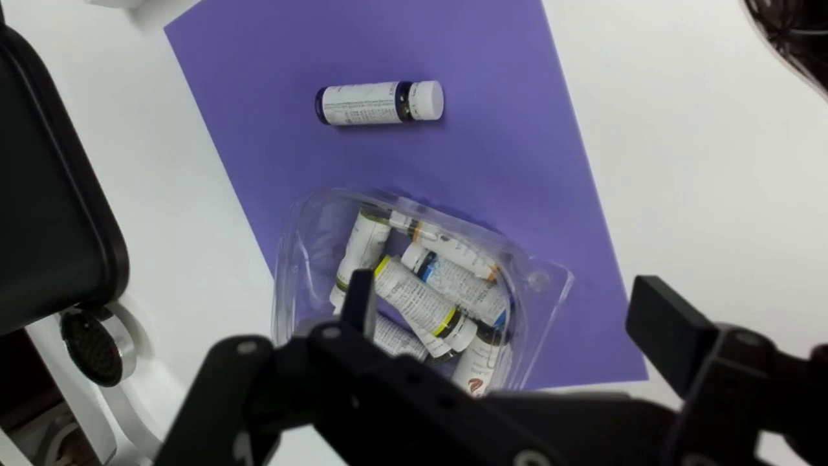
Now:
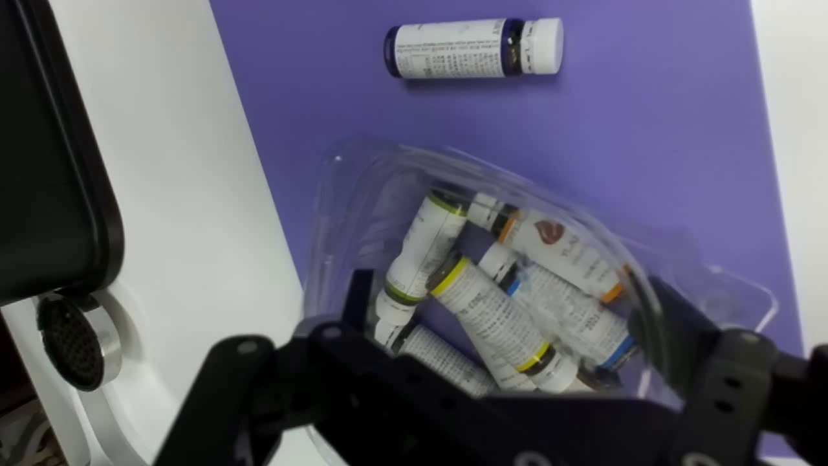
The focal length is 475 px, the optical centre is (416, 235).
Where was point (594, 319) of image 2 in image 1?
[483, 294]
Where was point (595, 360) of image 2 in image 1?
[486, 323]
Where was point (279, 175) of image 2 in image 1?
[250, 200]
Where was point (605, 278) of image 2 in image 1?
[486, 265]
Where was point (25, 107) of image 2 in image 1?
[36, 156]
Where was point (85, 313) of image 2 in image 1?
[102, 322]
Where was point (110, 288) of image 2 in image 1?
[120, 300]
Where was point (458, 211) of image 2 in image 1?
[384, 221]
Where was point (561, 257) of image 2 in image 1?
[456, 251]
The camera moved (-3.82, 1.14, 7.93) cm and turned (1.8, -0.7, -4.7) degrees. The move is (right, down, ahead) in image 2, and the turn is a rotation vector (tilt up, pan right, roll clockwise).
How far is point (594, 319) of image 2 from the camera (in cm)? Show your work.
Same point in image 1: (483, 294)
Lens distortion: small
Corrected for the turn = (483, 294) rotated by (-1.8, 0.7, 4.7) degrees = (484, 315)
Parallax in x = 484 - 594 = -110 px
Pixels from centre = 484 - 416 = 68 px
Depth = (focal length * move right - pixels from centre * move ahead) / parallax = (475 * (-3.82) - 68 * 7.93) / (-110) = (-1814.5 - 539.24) / (-110) = -2353.74 / (-110) = 21.4 cm
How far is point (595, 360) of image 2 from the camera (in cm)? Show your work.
Same point in image 1: (486, 323)
Lens distortion: small
Corrected for the turn = (486, 323) rotated by (-1.8, 0.7, 4.7) degrees = (484, 344)
Parallax in x = 484 - 595 = -111 px
Pixels from centre = 484 - 416 = 68 px
Depth = (focal length * move right - pixels from centre * move ahead) / parallax = (475 * (-3.82) - 68 * 7.93) / (-111) = (-1814.5 - 539.24) / (-111) = -2353.74 / (-111) = 21.2 cm
